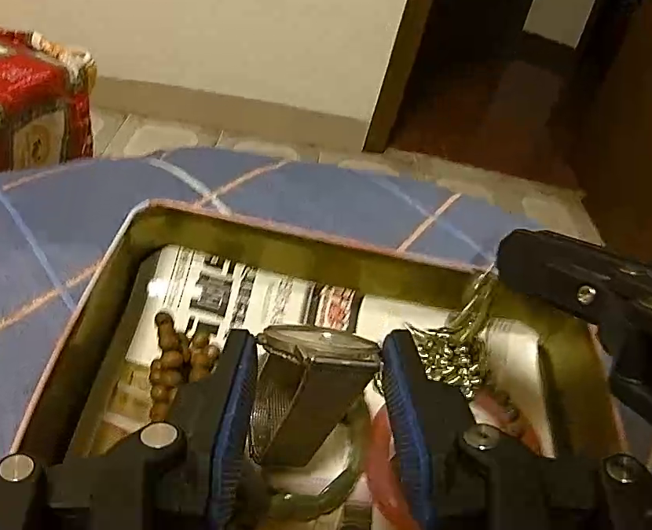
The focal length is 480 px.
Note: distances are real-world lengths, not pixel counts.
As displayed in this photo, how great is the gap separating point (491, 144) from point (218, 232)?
1.63 meters

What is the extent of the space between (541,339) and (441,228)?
85mm

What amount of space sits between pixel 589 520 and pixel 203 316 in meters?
0.17

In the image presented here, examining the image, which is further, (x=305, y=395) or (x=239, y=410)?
(x=305, y=395)

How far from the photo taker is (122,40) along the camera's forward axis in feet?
3.76

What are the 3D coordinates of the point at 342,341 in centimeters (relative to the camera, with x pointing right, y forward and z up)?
(0.4, 12.7, -2.0)

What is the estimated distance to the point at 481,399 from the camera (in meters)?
0.19

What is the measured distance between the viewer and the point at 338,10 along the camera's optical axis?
3.627 ft

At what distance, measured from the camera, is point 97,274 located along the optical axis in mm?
151

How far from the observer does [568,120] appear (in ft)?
6.55

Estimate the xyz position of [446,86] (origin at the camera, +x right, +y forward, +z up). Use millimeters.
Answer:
(516, 1903, 747)

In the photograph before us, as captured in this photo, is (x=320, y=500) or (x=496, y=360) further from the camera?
(x=496, y=360)

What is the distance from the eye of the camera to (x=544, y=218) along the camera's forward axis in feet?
4.49

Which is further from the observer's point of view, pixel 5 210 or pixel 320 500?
pixel 5 210

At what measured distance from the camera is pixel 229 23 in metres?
1.13

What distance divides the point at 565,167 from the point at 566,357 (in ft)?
5.59

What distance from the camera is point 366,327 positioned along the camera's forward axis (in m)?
0.21
